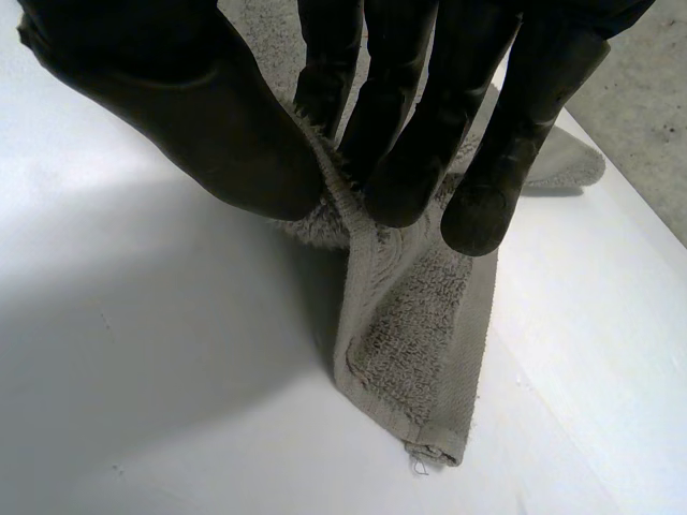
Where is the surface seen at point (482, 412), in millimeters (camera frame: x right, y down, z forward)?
(59, 66, 175)

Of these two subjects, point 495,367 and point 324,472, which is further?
point 495,367

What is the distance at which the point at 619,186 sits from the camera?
0.550m

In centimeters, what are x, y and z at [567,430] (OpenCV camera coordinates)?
(10.8, 8.4, 19.8)

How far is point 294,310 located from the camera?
0.153m

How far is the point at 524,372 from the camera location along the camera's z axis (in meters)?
0.202

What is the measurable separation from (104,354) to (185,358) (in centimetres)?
2.2

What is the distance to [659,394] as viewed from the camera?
0.270 m

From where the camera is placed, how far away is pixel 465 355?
17.9cm

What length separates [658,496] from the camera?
0.693 ft

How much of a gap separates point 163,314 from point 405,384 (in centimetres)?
8.9

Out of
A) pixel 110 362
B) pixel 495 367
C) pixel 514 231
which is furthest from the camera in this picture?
pixel 514 231

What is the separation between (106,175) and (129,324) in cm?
5.7

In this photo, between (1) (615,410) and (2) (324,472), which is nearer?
(2) (324,472)

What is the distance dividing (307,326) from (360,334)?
0.83 inches

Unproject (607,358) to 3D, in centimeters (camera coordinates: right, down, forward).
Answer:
(16.2, 6.4, 25.4)

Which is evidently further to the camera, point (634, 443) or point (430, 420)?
point (634, 443)

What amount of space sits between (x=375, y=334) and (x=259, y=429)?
57 mm

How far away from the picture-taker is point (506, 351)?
20.3cm

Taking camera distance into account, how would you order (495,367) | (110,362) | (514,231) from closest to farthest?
(110,362) < (495,367) < (514,231)

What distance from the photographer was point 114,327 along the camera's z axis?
123 millimetres

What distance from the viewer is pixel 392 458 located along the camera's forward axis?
5.62 inches
